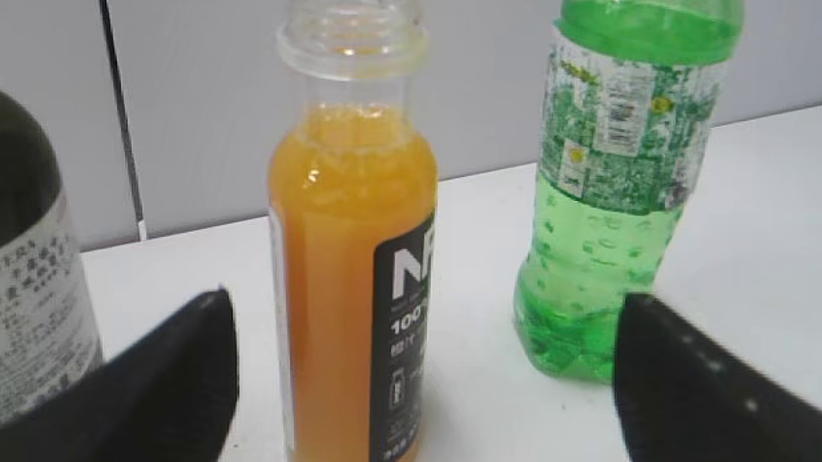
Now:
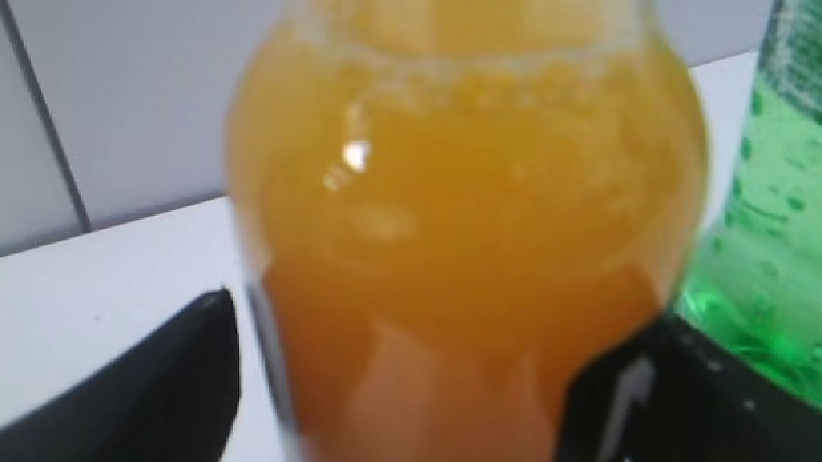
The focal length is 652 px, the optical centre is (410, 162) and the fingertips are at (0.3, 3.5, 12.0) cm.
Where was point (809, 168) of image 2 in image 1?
[551, 209]
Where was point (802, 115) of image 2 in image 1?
[547, 182]
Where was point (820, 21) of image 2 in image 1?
[549, 137]
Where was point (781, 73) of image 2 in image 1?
[541, 164]
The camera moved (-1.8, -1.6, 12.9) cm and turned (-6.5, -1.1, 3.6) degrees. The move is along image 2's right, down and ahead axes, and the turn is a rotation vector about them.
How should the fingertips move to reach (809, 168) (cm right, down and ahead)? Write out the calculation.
In image 1: (551, 209)
Lens distortion: small
Without the rotation = (551, 209) rotated by (6.5, 1.1, -3.6) degrees = (564, 126)
Shift in x = 564 − 809 = -245 px
Pixels from centre = 564 − 410 = 154 px
Depth = (focal length × move right − pixels from centre × move ahead) ÷ shift = (652 × (-1.8) − 154 × 12.9) ÷ (-245) = (-1173.6 − 1986.6) ÷ (-245) = -3160.2 ÷ (-245) = 12.9 cm
Right of the camera = (x − centre x) × depth ÷ focal length = (809 − 410) × 12.9 ÷ 652 = 7.9 cm
Down from the camera = (y − centre y) × depth ÷ focal length = (168 − 162) × 12.9 ÷ 652 = 0.1 cm
From the fingertips = (right, down, depth) − fingertips = (7.9, 0.1, 12.9) − (0.3, 3.5, 12.0) = (7.6, -3.4, 0.9) cm
Would the fingertips close on that exact spot? no
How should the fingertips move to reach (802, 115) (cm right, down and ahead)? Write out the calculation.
In image 1: (547, 182)
Lens distortion: small
Without the rotation = (547, 182) rotated by (6.5, 1.1, -3.6) degrees = (559, 99)
Shift in x = 559 − 802 = -243 px
Pixels from centre = 559 − 410 = 149 px
Depth = (focal length × move right − pixels from centre × move ahead) ÷ shift = (652 × (-1.8) − 149 × 12.9) ÷ (-243) = (-1173.6 − 1922.1) ÷ (-243) = -3095.7 ÷ (-243) = 12.7 cm
Right of the camera = (x − centre x) × depth ÷ focal length = (802 − 410) × 12.7 ÷ 652 = 7.6 cm
Down from the camera = (y − centre y) × depth ÷ focal length = (115 − 162) × 12.7 ÷ 652 = -0.9 cm
From the fingertips = (right, down, depth) − fingertips = (7.6, -0.9, 12.7) − (0.3, 3.5, 12.0) = (7.3, -4.4, 0.7) cm
Would the fingertips close on that exact spot? no
